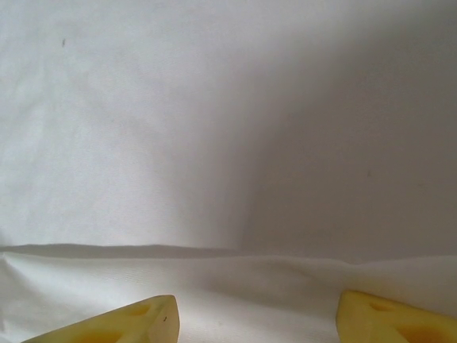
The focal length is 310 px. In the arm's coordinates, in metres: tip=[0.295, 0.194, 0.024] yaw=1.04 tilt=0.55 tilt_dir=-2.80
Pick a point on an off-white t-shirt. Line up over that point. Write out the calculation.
Off-white t-shirt: pixel (238, 119)
Where the gripper would land: (273, 294)
Offset right in the image ~ -0.011 m
Offset up in the image ~ 0.057 m
Image right, in the arm's axes = (cos(yaw), sin(yaw)) = (cos(1.04), sin(1.04)) = (0.506, 0.862)
Image up, in the arm's axes = (-sin(yaw), cos(yaw)) = (-0.862, 0.506)
Move = offset right * image right + offset up * image up = -0.011 * (0.506, 0.862) + 0.057 * (-0.862, 0.506) = (-0.055, 0.019) m
New position = tip + move = (0.295, 0.194) + (-0.055, 0.019) = (0.240, 0.213) m
Length of the move = sqrt((-0.055)**2 + 0.019**2) = 0.058 m
Lined up before moving (within 0.02 m)? 0.058 >= 0.02, so no
